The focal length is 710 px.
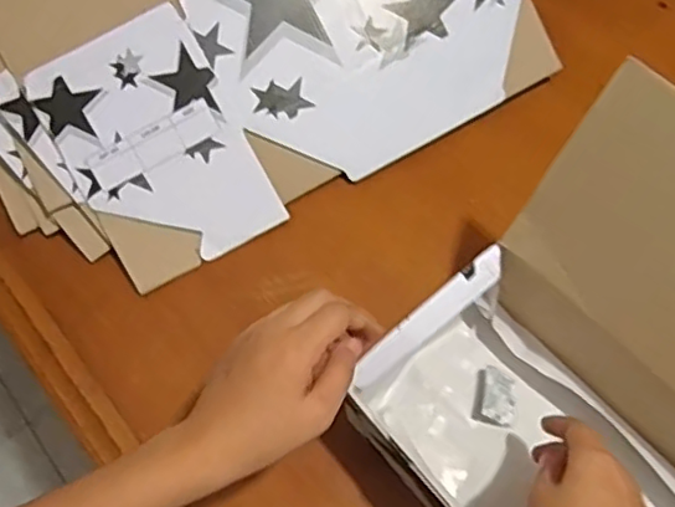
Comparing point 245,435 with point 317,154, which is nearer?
point 245,435

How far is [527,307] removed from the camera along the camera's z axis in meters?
0.500

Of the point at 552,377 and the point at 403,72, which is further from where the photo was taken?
the point at 403,72

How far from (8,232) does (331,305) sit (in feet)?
1.158

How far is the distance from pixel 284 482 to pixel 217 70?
33.3cm

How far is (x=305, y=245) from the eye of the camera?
597mm

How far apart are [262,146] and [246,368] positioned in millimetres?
266

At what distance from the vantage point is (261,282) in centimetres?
59.2

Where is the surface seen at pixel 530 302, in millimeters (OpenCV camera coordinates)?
(136, 34, 496)

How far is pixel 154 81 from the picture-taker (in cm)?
58.2

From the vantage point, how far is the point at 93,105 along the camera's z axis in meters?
0.578

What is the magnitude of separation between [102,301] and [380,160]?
26.2cm

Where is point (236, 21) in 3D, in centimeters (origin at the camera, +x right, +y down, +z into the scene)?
(-8.4, -19.2, 58.4)

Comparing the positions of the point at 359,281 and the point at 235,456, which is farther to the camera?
the point at 359,281

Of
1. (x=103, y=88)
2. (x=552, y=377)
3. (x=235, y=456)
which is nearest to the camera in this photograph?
(x=235, y=456)

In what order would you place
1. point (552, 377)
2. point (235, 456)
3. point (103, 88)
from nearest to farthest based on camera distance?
point (235, 456), point (552, 377), point (103, 88)

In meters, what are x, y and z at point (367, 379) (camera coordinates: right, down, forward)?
(0.020, 0.083, 0.467)

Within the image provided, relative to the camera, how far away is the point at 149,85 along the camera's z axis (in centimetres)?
58.2

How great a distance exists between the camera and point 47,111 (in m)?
0.574

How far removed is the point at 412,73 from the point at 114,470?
40.4 cm

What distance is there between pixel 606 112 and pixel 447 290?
0.148 metres

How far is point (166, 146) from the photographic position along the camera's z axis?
587mm

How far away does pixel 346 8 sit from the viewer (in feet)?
1.957
